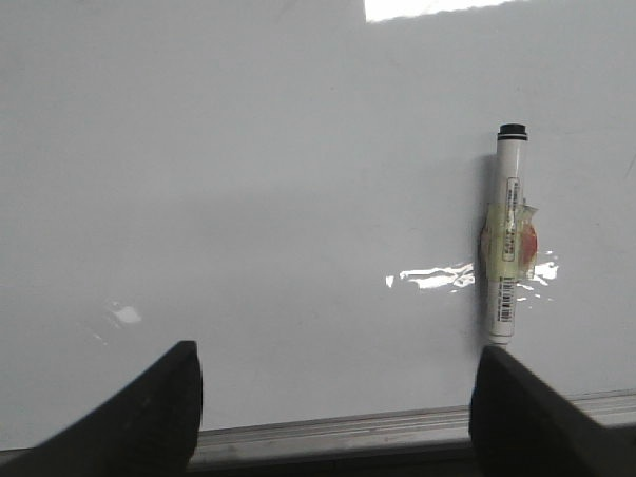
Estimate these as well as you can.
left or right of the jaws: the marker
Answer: right
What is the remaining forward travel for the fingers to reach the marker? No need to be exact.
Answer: 16 cm
